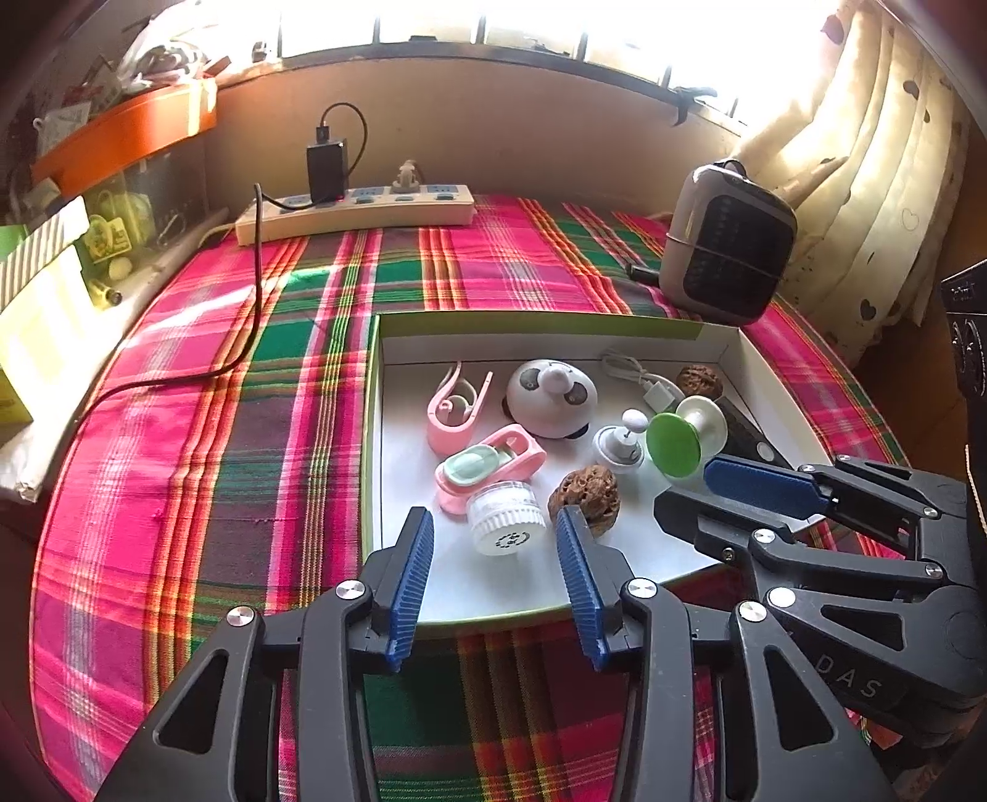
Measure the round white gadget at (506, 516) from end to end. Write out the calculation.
Actual span ≈ 2.6 cm
Edge pixels: (470, 531), (538, 504)
Span in the image = √((538 - 470)² + (531 - 504)²) = 73 px
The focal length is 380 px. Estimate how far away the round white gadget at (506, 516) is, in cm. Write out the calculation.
Depth = focal length · actual span / span in the image = 380 · 2.6 / 73 = 13.5 cm
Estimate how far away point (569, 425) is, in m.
0.178
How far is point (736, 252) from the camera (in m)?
0.242
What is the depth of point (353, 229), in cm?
32.6
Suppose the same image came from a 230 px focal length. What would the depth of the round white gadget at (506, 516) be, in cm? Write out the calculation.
Depth = focal length · actual span / span in the image = 230 · 2.6 / 73 = 8.2 cm
